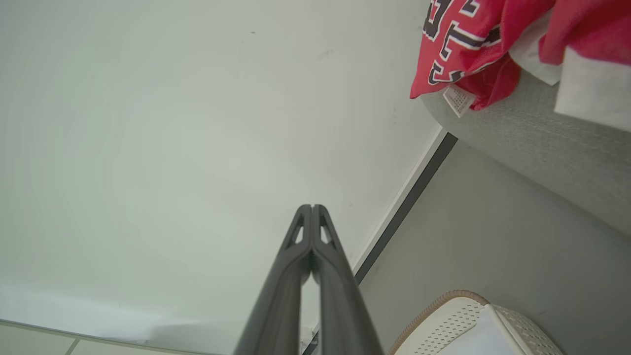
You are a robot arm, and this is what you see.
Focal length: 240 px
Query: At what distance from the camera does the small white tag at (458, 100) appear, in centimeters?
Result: 20.2 centimeters from the camera.
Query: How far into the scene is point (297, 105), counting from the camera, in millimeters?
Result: I'd say 581 millimeters.
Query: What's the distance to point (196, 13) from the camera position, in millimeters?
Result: Looks like 473 millimeters.
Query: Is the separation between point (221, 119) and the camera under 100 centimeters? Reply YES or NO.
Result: YES
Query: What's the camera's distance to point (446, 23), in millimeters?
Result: About 176 millimeters from the camera.
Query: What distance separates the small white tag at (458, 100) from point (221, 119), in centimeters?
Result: It's about 52.8 centimeters.
